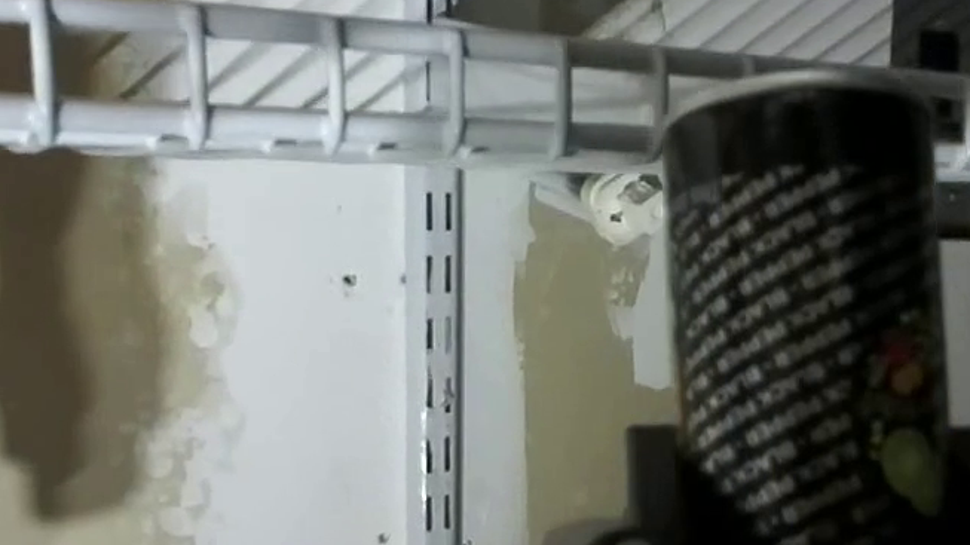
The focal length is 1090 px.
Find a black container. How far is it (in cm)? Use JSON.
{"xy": [798, 149], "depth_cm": 14.5}
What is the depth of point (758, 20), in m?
0.642
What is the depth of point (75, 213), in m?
0.478
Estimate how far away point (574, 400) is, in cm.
63.1
